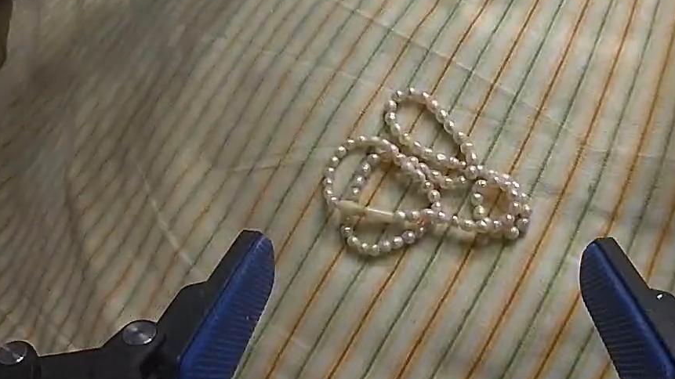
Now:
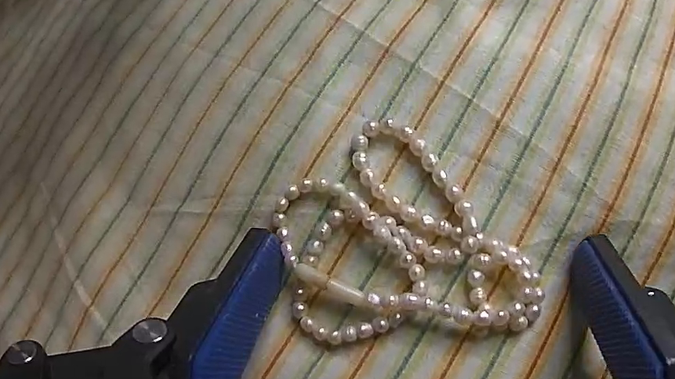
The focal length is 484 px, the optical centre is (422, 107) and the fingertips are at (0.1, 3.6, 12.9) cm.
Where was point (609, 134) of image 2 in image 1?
[579, 89]
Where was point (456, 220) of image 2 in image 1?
[461, 157]
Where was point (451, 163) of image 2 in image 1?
[458, 117]
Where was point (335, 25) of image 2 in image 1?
[369, 25]
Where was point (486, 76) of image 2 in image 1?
[482, 54]
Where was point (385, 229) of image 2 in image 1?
[410, 165]
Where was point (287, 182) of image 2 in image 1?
[336, 138]
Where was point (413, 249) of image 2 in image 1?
[431, 178]
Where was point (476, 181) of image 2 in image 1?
[476, 128]
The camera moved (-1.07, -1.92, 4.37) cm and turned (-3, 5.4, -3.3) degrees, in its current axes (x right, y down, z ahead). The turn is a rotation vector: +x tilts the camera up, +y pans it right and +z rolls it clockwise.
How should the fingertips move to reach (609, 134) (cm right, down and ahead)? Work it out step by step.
In image 1: (579, 89)
Lens distortion: small
Corrected for the turn = (579, 89) rotated by (3, -5.4, 3.3) degrees = (532, 72)
Parallax in x = 532 − 609 = -77 px
Pixels from centre = 532 − 422 = 110 px
Depth = (focal length × move right − pixels from centre × move ahead) / parallax = (484 × (-1.07) − 110 × 4.37) / (-77) = (-517.88 − 480.7) / (-77) = -998.58 / (-77) = 13.0 cm
Right of the camera ≈ 5.3 cm
Down from the camera ≈ 0.8 cm
From the fingertips = (right, down, depth) − fingertips = (5.3, 0.8, 13.0) − (0.1, 3.6, 12.9) = (5.2, -2.8, 0.1) cm
Would closing now pinch that exact spot? no
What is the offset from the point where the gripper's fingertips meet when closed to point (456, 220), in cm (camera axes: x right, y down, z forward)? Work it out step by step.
In image 1: (461, 157)
Lens distortion: small
Corrected for the turn = (461, 157) rotated by (3, -5.4, 3.3) degrees = (413, 132)
Parallax in y = 132 − 220 = -88 px
Pixels from centre = 132 − 107 = 25 px
Depth = (focal length × move down − pixels from centre × move ahead) / parallax = (484 × (-1.92) − 25 × 4.37) / (-88) = (-929.28 − 109.25) / (-88) = -1038.53 / (-88) = 11.8 cm
Right of the camera = (x − centre x) × depth / focal length = (456 − 422) × 11.8 / 484 = 0.8 cm
Down from the camera = (y − centre y) × depth / focal length = (220 − 107) × 11.8 / 484 = 2.8 cm
From the fingertips = (right, down, depth) − fingertips = (0.8, 2.8, 11.8) − (0.1, 3.6, 12.9) = (0.7, -0.8, -1.1) cm
Would closing now pinch that exact spot? maybe
